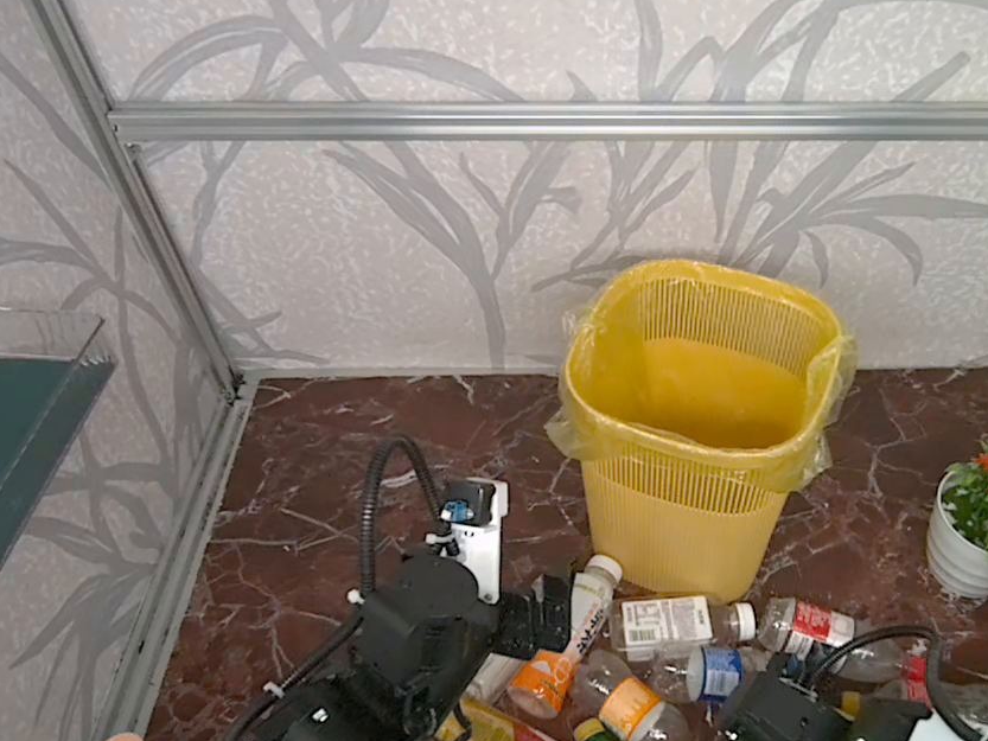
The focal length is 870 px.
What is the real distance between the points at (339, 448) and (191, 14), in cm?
52.0
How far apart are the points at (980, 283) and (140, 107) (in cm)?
104.2
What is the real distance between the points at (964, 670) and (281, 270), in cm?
95.7
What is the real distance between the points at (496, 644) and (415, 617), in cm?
13.7
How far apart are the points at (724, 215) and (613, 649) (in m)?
0.545
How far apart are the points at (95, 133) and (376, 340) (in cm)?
41.1
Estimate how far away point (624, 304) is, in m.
0.919
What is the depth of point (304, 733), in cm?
53.7
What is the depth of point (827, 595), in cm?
101.1
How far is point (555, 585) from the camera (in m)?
0.673
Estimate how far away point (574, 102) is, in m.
0.964
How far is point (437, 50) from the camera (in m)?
0.918
